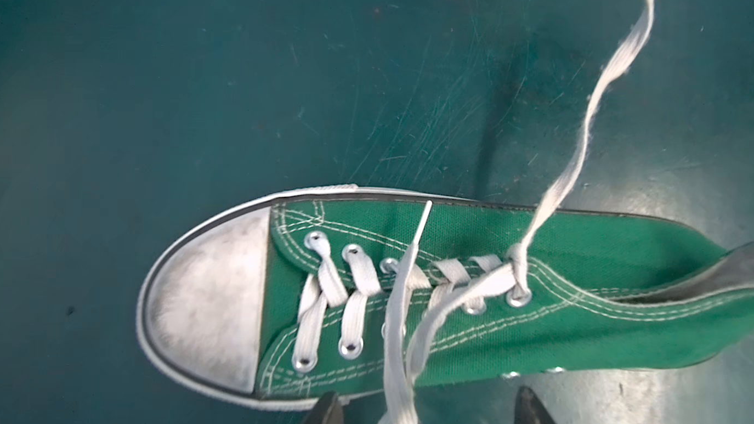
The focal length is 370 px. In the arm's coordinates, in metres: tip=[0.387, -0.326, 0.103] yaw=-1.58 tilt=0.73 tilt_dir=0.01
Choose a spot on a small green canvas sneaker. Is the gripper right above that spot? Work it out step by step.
Small green canvas sneaker: at (263, 302)
Spot straight below the gripper: (424, 363)
Error right in the image ≈ -0.064 m
Error up in the image ≈ 0.020 m
Image right, in the arm's axes = (cos(yaw), sin(yaw)) = (cos(-1.58), sin(-1.58)) = (-0.009, -1.000)
Image up, in the arm's axes = (-sin(yaw), cos(yaw)) = (1.000, -0.009)
Move = error right × image right + error up × image up = -0.064 × (-0.009, -1.000) + 0.020 × (1.000, -0.009) = (0.021, 0.064) m
Target = tip + move = (0.387, -0.326) + (0.021, 0.064) = (0.408, -0.262) m
Distance to move = √(0.021² + 0.064²) = 0.067 m
Lined up (within 0.02 m)? 0.067 ≥ 0.02, so no
